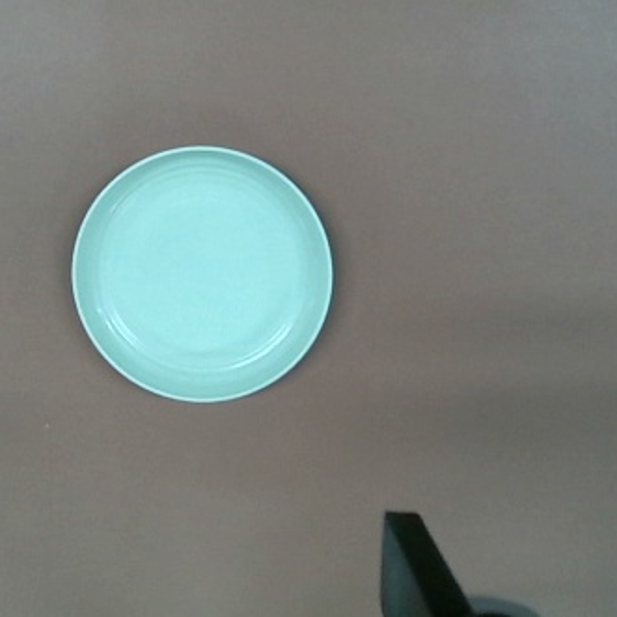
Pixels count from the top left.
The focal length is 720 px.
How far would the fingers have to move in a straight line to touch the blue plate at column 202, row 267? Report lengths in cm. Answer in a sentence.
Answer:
Distance from the claw tips to the blue plate at column 202, row 267 is estimated at 40.8 cm.
